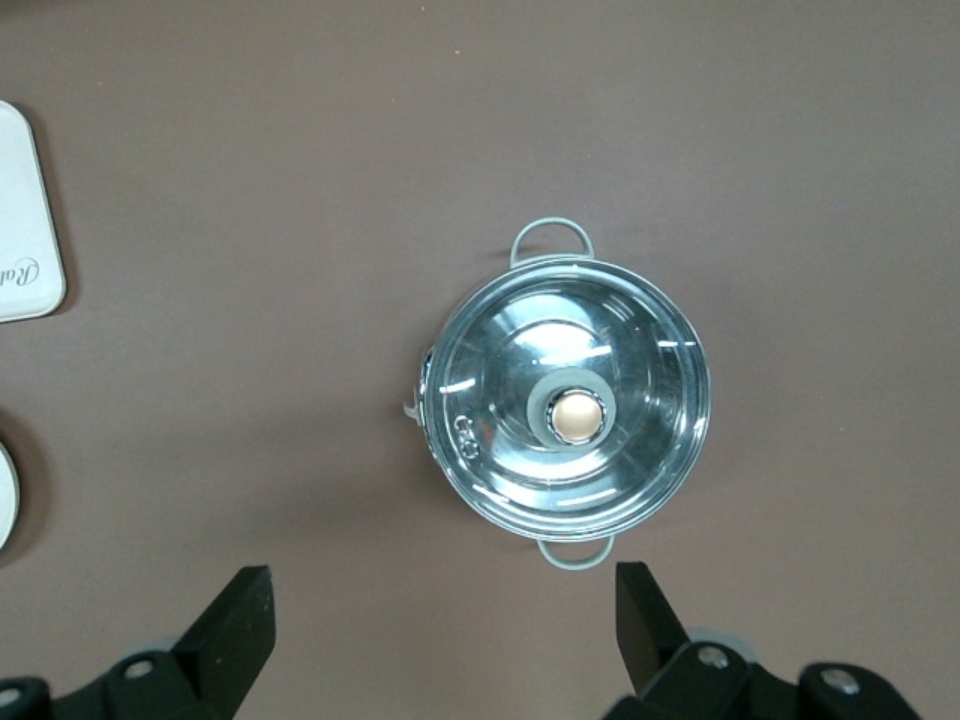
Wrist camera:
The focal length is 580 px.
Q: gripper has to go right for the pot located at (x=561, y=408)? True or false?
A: True.
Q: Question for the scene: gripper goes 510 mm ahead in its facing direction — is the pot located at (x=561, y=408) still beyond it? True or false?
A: False.
